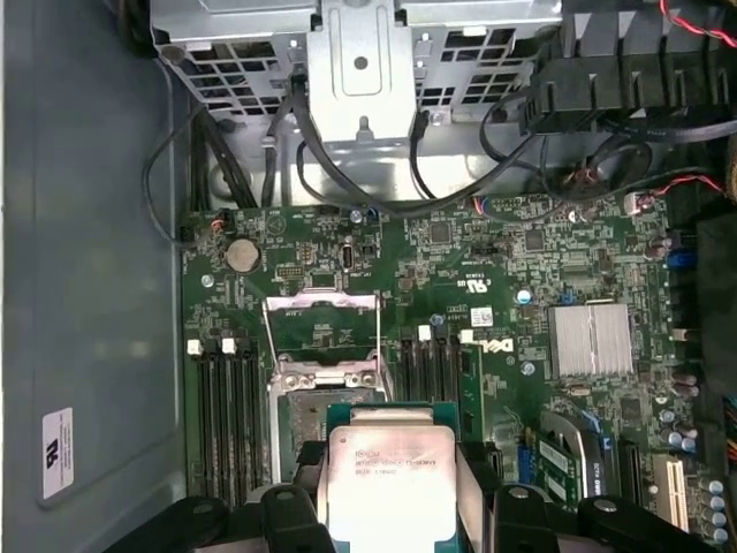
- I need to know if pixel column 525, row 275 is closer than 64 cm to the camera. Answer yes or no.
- yes
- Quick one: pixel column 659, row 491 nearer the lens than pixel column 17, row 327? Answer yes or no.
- no
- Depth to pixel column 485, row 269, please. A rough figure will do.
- ~28 cm
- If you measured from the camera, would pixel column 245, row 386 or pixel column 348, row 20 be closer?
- pixel column 348, row 20
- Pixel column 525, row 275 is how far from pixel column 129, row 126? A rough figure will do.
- ~24 cm
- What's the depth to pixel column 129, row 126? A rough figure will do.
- ~23 cm
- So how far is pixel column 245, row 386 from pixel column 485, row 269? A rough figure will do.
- ~16 cm
